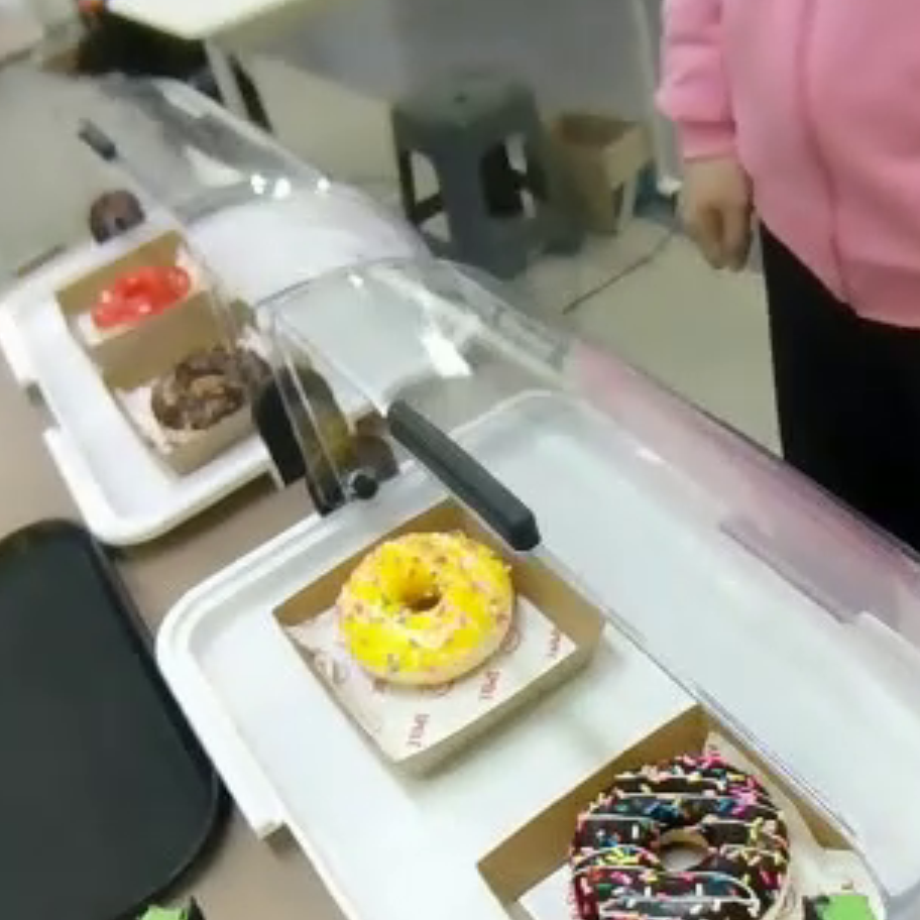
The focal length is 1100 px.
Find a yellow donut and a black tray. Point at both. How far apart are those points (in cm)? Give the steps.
Yellow donut: pixel (431, 600), depth ≈ 59.7 cm
Black tray: pixel (13, 791), depth ≈ 57.7 cm
Offset across the image ≈ 27.4 cm
Depth offset = 59.7 - 57.7 = 2.0 cm
Straight-line distance = √(offset across the image² + depth offset²) = √(27.4² + 2.0²) = 27.5 cm
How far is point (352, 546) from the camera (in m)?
0.645
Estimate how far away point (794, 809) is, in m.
0.470
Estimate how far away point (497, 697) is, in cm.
56.0
